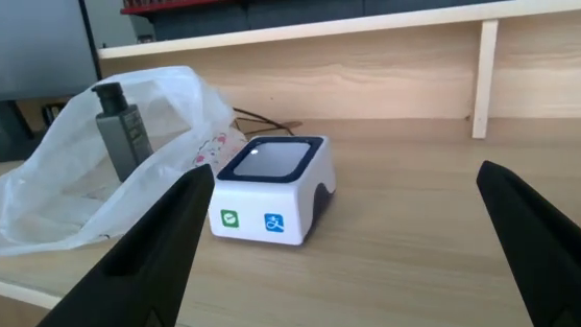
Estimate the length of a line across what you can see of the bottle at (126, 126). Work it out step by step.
Real size ≈ 5.9 cm
Endpoints: (102, 136), (142, 120)
Size in pixels = sqrt((142 - 102)^2 + (136 - 120)^2) = 43 px
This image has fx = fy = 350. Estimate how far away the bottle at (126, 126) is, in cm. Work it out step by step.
Distance from the camera = focal length * real size / size in pixels = 350 * 5.9 / 43 = 48.0 cm
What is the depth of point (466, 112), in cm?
58.6
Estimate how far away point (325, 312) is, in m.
0.250
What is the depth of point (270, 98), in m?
0.714
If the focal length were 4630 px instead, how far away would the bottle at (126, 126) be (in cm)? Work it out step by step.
Distance from the camera = focal length * real size / size in pixels = 4630 * 5.9 / 43 = 635.3 cm
